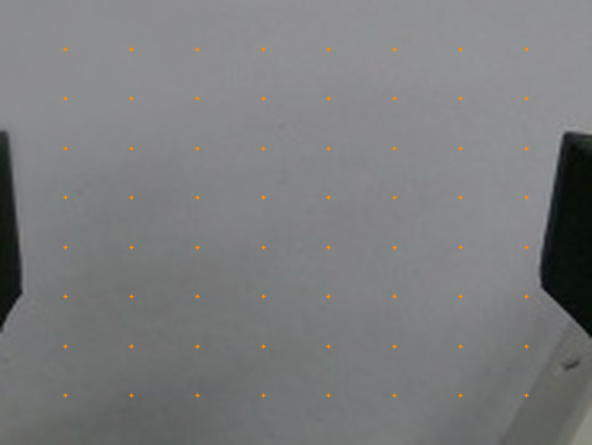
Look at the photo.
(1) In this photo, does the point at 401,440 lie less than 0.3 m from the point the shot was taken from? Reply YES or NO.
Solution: YES
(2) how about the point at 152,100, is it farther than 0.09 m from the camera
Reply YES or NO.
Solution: YES
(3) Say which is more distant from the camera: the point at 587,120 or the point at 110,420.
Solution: the point at 587,120
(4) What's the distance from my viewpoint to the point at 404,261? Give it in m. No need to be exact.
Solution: 0.17 m
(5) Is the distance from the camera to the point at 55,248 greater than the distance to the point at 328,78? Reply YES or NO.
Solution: NO
